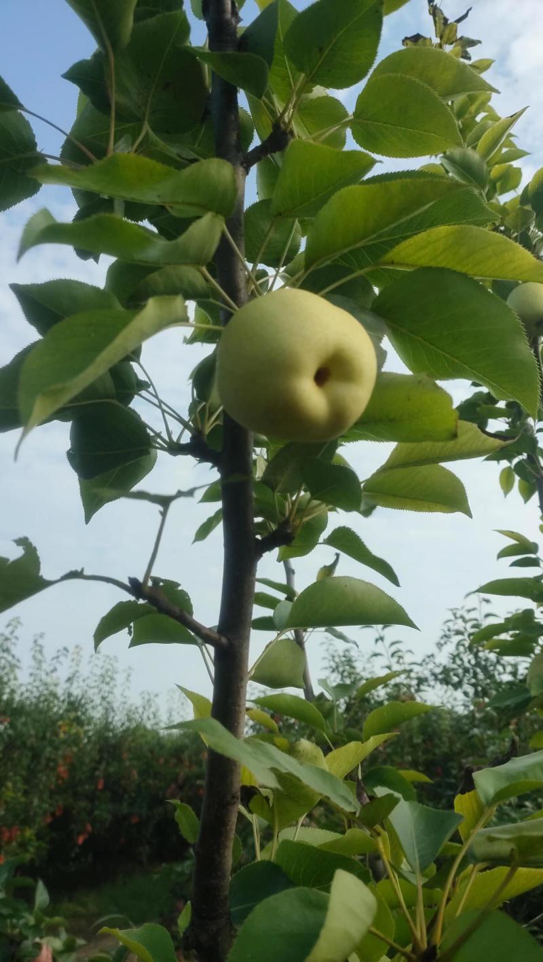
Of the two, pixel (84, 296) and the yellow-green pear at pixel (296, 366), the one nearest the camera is the yellow-green pear at pixel (296, 366).
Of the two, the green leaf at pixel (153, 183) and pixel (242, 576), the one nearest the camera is the green leaf at pixel (153, 183).
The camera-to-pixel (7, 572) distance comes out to 55.4 cm.
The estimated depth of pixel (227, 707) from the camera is 56.7 cm.
